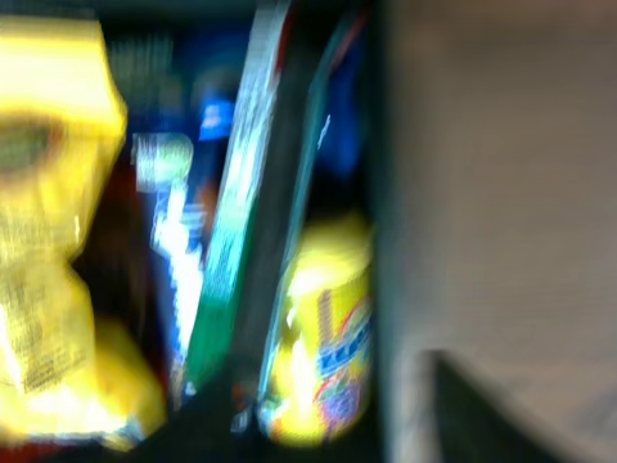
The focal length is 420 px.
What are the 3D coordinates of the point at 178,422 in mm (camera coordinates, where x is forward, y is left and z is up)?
(64, 20, -29)

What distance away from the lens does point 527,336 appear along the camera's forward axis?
0.711 feet

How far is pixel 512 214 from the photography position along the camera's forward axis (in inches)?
7.69

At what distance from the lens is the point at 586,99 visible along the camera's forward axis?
6.95 inches

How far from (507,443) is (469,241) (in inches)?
6.15

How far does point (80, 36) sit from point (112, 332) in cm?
10.9

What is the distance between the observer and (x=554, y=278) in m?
0.205

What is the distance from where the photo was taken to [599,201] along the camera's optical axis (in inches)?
7.52

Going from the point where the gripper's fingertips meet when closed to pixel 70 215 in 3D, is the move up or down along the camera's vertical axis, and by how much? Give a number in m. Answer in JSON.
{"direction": "up", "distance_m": 0.039}

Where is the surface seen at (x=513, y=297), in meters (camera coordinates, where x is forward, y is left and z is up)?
(0.210, -0.106, -0.034)

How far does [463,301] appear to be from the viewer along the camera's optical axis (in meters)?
0.212

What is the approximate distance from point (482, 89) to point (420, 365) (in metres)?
0.145

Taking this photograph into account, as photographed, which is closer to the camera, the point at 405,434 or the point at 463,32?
the point at 463,32

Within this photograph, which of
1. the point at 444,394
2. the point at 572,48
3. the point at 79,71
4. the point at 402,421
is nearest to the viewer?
the point at 444,394

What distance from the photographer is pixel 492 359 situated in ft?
0.729

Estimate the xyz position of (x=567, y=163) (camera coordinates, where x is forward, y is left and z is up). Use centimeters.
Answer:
(18.6, -12.0, 3.1)

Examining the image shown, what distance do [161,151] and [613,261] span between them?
21.6 cm

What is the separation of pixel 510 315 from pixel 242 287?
0.485 feet

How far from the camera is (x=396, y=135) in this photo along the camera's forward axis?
187 millimetres

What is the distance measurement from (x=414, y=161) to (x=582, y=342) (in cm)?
13.8

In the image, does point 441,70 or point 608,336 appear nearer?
point 441,70

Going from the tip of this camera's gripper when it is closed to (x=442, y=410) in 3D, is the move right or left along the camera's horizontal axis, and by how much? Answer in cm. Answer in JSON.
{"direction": "right", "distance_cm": 2.2}

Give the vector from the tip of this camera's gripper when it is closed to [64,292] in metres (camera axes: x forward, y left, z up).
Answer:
(0.045, 0.084, 0.014)

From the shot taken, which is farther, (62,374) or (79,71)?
(62,374)

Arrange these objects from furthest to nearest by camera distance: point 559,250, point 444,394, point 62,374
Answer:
1. point 559,250
2. point 62,374
3. point 444,394

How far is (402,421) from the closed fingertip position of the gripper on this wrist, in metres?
0.170

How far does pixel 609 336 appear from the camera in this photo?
21.4 cm
